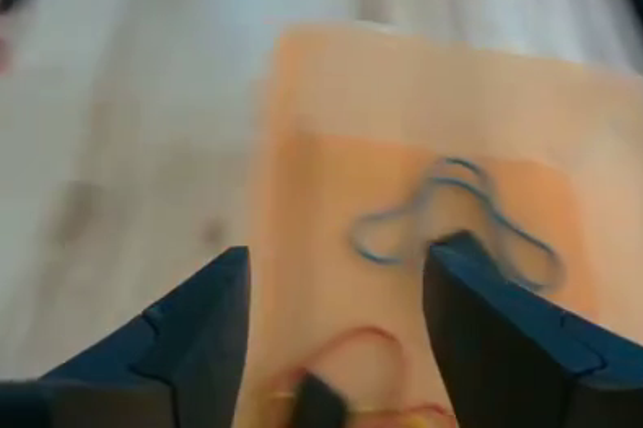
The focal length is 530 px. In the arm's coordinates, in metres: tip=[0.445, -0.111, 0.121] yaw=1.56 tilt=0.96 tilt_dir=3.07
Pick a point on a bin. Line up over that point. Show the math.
Bin: at (332, 106)
Where the gripper would land: (299, 396)
Error right in the picture ≈ 0.017 m
Error up in the picture ≈ 0.142 m
Picture right, in the arm's axes = (cos(yaw), sin(yaw)) = (cos(1.56), sin(1.56)) = (0.011, 1.000)
Picture up, in the arm's axes = (-sin(yaw), cos(yaw)) = (-1.000, 0.011)
Move = error right × picture right + error up × picture up = 0.017 × (0.011, 1.000) + 0.142 × (-1.000, 0.011) = (-0.142, 0.019) m
Goal = tip + move = (0.445, -0.111) + (-0.142, 0.019) = (0.303, -0.092) m
Distance to move = √((-0.142)² + 0.019²) = 0.143 m
Lined up already (within 0.02 m)? 0.143 ≥ 0.02, so no
